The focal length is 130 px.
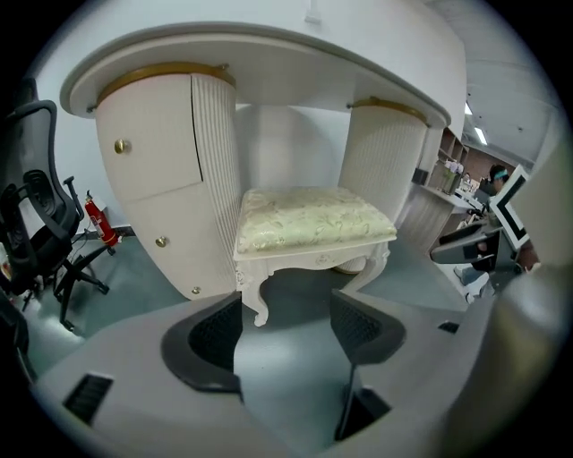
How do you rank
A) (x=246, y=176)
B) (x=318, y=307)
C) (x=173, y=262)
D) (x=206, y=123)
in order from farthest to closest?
(x=246, y=176) → (x=318, y=307) → (x=173, y=262) → (x=206, y=123)

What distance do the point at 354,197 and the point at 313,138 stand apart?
467 mm

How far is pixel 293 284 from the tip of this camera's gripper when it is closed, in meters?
0.505

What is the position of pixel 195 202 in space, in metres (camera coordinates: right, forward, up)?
(-0.194, 0.252, 0.053)

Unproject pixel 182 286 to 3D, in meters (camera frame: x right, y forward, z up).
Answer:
(-0.344, 0.358, -0.195)

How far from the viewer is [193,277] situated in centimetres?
33.8

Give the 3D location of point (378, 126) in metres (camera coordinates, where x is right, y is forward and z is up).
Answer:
(0.272, 0.301, 0.303)

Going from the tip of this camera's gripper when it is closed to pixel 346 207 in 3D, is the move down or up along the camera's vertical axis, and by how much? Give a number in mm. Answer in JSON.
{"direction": "up", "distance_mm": 97}

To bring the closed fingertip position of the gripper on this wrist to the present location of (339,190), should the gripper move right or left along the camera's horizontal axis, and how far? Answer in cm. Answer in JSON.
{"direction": "right", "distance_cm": 14.9}

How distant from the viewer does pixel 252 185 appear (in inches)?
27.88

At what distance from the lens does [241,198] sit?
386mm

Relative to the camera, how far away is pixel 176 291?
0.480 metres

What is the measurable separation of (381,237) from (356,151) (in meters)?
0.311

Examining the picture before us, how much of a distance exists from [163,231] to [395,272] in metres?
1.027

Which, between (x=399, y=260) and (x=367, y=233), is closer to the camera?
(x=367, y=233)

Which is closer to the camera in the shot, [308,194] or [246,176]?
[308,194]

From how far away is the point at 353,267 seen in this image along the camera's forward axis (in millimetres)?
600

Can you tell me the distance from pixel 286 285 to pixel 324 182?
0.609m

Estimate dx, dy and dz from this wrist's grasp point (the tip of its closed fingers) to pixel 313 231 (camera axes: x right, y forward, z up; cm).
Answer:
(3.6, 10.6, 4.8)

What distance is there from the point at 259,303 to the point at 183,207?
0.268 metres

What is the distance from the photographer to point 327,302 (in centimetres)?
50.9

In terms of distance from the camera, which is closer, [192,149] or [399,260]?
[192,149]

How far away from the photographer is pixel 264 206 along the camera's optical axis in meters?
0.270

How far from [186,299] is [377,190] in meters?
0.854

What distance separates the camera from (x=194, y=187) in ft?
0.780

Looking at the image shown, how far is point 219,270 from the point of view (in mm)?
376

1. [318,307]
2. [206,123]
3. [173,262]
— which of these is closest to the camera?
[206,123]
